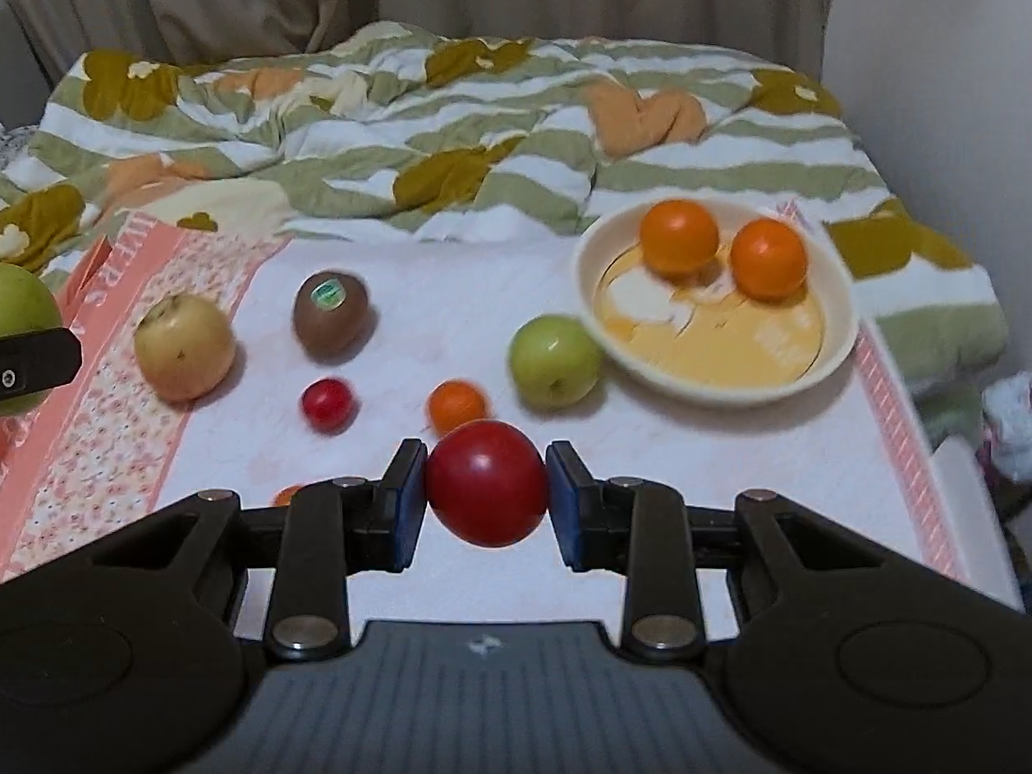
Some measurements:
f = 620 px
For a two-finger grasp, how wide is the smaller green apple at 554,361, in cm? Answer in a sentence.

Edge to edge, the smaller green apple at 554,361 spans 5.3 centimetres.

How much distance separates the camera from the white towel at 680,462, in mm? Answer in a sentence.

The white towel at 680,462 sits 326 millimetres from the camera.

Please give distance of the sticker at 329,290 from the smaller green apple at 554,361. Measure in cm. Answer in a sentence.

Between the sticker at 329,290 and the smaller green apple at 554,361, the distance is 15.8 centimetres.

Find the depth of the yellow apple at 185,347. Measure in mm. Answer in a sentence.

Along the camera's viewing axis, the yellow apple at 185,347 is 362 millimetres out.

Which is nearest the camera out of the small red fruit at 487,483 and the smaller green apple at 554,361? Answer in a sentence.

In this photo, of the small red fruit at 487,483 and the smaller green apple at 554,361, the one closer to the camera is the small red fruit.

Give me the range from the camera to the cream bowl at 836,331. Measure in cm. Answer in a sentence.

The cream bowl at 836,331 has a depth from the camera of 35.9 centimetres.

